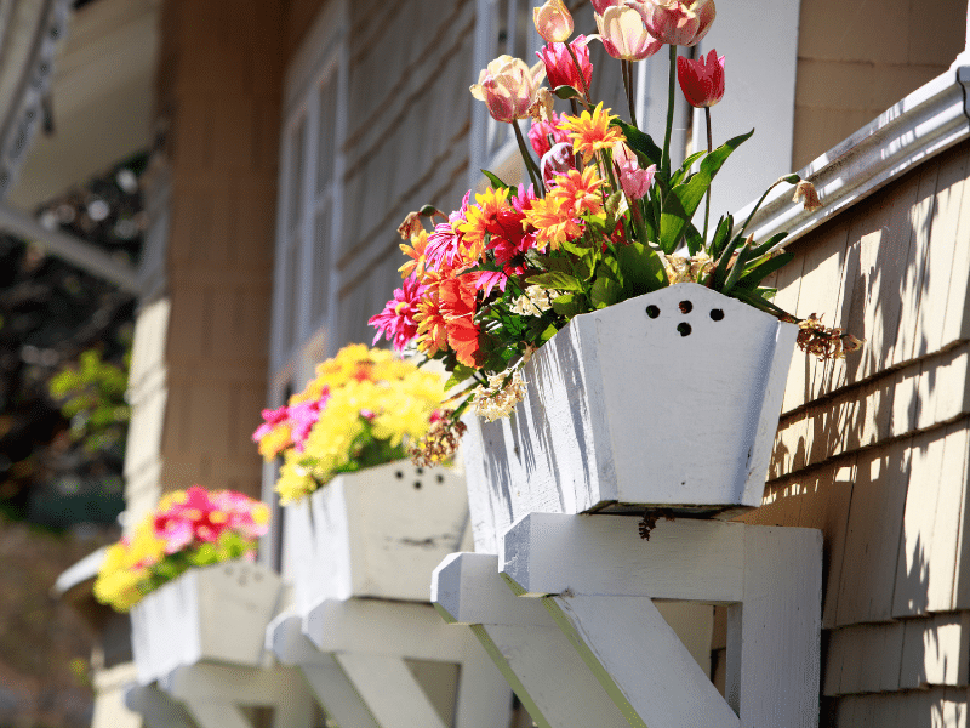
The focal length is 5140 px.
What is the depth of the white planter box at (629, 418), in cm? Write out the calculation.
Edges: (462, 437), (786, 380)
True size: about 30.5 cm
Size in the image = sqrt((786 - 462)^2 + (437 - 380)^2) = 329 px
Depth = focal length * true size / size in the image = 5140 * 30.5 / 329 = 476.5 cm
